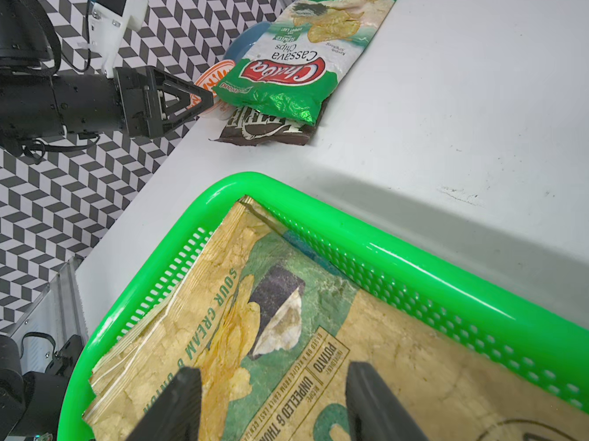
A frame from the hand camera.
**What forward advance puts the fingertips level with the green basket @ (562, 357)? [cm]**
1.8 cm

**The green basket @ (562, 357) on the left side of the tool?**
no

